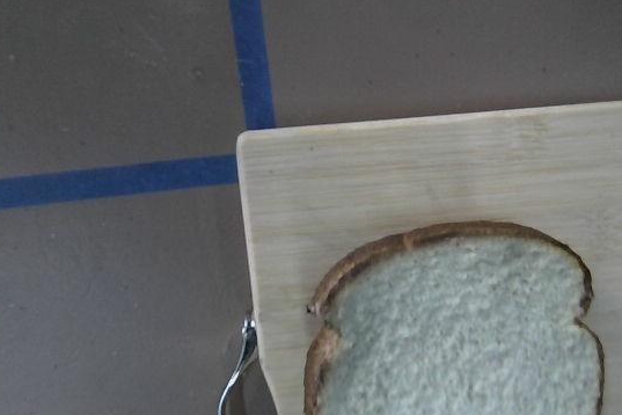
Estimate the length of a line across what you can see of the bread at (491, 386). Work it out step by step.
Physical size ~ 10.3 cm
Opposite edges: (305, 386), (601, 386)
Apparent size = 601 - 305 = 296 px
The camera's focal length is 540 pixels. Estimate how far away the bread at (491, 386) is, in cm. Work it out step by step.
Distance = focal length * physical size / apparent size = 540 * 10.3 / 296 = 18.8 cm
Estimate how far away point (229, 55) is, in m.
0.18
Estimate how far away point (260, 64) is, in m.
0.18
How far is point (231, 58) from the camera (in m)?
0.18
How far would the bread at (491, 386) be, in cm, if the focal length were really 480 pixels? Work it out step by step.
Distance = focal length * physical size / apparent size = 480 * 10.3 / 296 = 16.7 cm
